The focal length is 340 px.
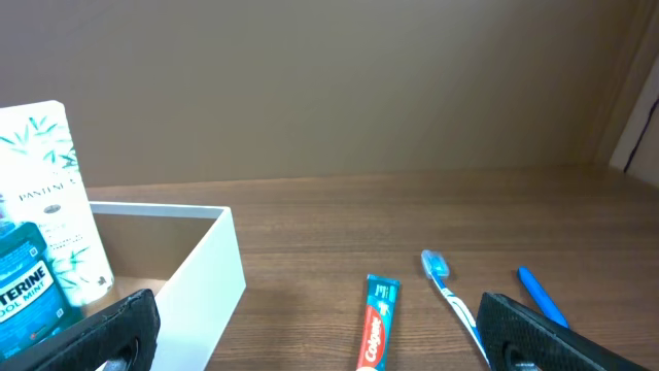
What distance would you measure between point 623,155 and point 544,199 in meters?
0.234

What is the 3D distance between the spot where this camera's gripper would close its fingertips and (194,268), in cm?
19.6

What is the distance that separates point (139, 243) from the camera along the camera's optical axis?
0.362 meters

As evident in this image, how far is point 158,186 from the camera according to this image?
2.057 feet

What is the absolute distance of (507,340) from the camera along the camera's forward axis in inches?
3.22

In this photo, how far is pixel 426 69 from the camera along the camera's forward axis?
55.0 centimetres

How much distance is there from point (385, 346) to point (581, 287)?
0.762 feet

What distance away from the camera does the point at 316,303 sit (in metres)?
0.345

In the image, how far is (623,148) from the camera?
605mm

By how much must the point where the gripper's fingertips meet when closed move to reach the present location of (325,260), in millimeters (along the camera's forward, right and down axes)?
(312, 0, 57)

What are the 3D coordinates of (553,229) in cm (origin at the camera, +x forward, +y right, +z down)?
(44.6, 30.6, 6.0)

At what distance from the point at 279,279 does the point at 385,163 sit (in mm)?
331

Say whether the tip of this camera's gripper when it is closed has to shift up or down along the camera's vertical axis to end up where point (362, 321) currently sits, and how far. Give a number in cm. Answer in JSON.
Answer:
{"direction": "down", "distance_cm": 9.7}

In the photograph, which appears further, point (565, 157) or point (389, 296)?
point (565, 157)

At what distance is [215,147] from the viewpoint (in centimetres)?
60.4

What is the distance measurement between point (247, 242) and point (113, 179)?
358mm

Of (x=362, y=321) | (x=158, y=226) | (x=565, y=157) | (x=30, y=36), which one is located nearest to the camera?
(x=362, y=321)

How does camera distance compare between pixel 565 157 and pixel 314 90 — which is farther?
pixel 565 157

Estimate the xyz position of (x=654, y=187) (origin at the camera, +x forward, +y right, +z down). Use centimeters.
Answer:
(53.9, 53.4, 0.4)

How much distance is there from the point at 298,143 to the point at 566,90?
0.476 m

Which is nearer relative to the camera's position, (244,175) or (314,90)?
(314,90)

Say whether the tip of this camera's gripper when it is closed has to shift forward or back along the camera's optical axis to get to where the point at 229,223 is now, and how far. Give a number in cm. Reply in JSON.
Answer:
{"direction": "forward", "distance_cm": 22.9}

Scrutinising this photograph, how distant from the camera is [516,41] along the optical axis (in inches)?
21.00

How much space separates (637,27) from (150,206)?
29.59 inches

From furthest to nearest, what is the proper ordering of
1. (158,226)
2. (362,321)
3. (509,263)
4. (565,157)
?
1. (565,157)
2. (509,263)
3. (158,226)
4. (362,321)

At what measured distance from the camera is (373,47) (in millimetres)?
532

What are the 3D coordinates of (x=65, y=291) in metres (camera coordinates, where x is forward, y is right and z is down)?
(0.304, -0.240, 0.098)
